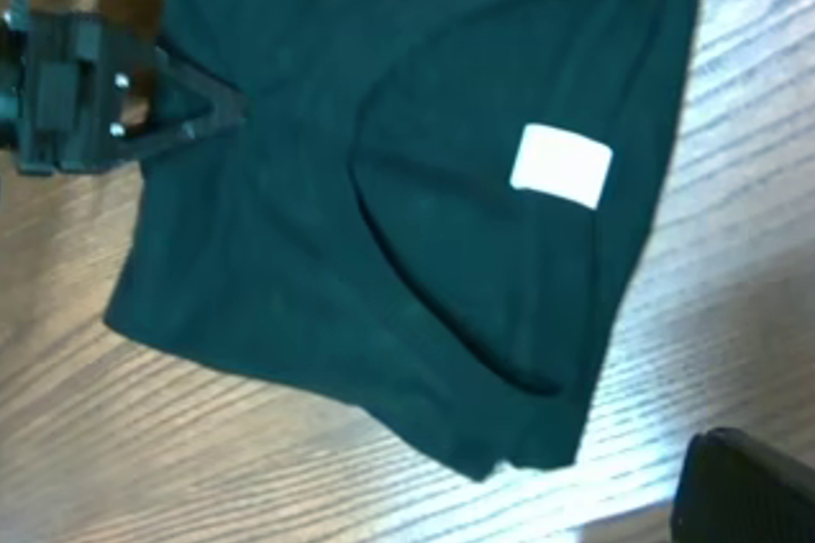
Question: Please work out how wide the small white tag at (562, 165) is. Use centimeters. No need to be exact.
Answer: 4 cm

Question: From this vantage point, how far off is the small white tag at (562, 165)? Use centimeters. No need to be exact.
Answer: 35 cm

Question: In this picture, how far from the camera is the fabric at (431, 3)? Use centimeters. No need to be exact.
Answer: 35 cm

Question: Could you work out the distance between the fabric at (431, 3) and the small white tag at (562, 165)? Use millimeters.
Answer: 87 mm

